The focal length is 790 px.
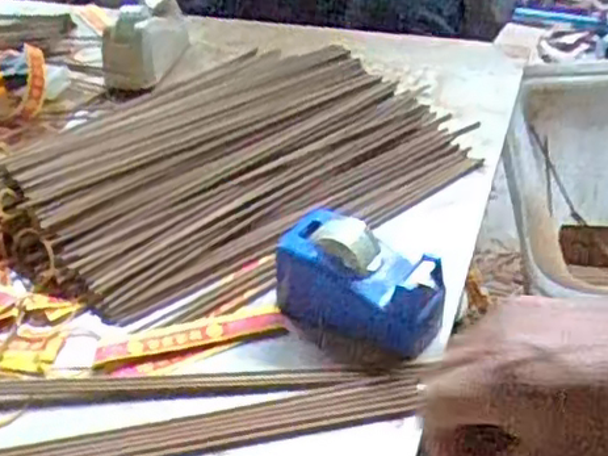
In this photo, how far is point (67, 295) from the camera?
521 millimetres

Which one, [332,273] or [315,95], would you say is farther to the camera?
[315,95]

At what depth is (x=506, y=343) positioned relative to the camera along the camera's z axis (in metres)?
0.309

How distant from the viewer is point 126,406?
1.462 feet

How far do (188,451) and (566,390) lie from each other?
0.685 feet

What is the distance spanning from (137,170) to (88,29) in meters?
0.359

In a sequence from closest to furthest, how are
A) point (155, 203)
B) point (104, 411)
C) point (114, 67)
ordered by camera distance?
point (104, 411) < point (155, 203) < point (114, 67)

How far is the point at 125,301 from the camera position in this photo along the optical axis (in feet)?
1.668

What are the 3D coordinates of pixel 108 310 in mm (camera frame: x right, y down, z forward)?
(-127, 54, 503)

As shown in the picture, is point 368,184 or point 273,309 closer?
point 273,309

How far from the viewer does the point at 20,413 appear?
1.444 ft

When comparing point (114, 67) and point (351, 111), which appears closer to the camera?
point (351, 111)

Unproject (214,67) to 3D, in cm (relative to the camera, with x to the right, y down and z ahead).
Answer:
(-8.8, -15.7, 78.2)

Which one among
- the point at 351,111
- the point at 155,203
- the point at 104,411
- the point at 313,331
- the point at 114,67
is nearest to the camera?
the point at 104,411

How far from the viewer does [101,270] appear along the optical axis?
0.525 meters

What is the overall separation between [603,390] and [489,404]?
4.1 cm

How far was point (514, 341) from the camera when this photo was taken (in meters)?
0.308

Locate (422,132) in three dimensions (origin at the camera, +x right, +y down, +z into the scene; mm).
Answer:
(95, -77, 653)

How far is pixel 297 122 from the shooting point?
0.632 metres

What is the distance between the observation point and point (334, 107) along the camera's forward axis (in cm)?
64.7

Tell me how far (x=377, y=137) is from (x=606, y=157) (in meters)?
0.507

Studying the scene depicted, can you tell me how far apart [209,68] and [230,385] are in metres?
0.414

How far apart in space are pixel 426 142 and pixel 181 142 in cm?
19.4
